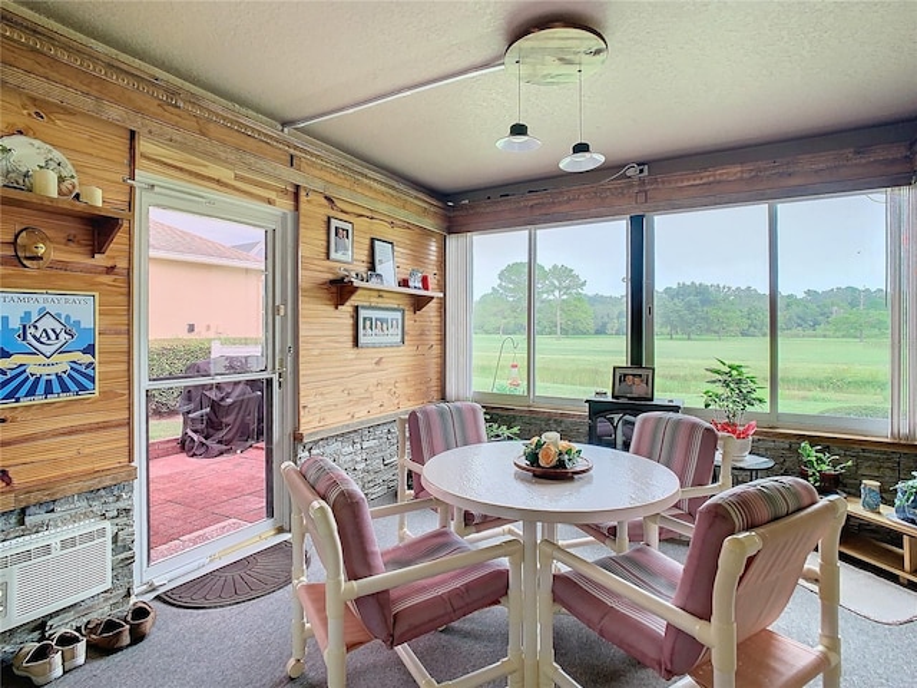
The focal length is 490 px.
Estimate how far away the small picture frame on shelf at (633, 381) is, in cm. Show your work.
Opposite edges: (611, 383), (654, 383)
Real size ~ 33.9 cm
Apparent size = 654 - 611 = 43 px
Depth = focal length * real size / apparent size = 490 * 33.9 / 43 = 386.3 cm
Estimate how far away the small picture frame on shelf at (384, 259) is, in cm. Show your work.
Opposite edges: (382, 239), (386, 285)
Real size ~ 38.4 cm
Apparent size = sqrt((386 - 382)**2 + (285 - 239)**2) = 46 px
Depth = focal length * real size / apparent size = 490 * 38.4 / 46 = 409.0 cm
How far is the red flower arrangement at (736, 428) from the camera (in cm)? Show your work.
Opposite edges: (711, 423), (756, 424)
Real size ~ 31.1 cm
Apparent size = sqrt((756 - 711)**2 + (424 - 423)**2) = 45 px
Depth = focal length * real size / apparent size = 490 * 31.1 / 45 = 338.6 cm
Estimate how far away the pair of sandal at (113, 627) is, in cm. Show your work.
Opposite edges: (86, 642), (156, 614)
Real size ~ 33.2 cm
Apparent size = sqrt((156 - 86)**2 + (642 - 614)**2) = 75 px
Depth = focal length * real size / apparent size = 490 * 33.2 / 75 = 216.9 cm
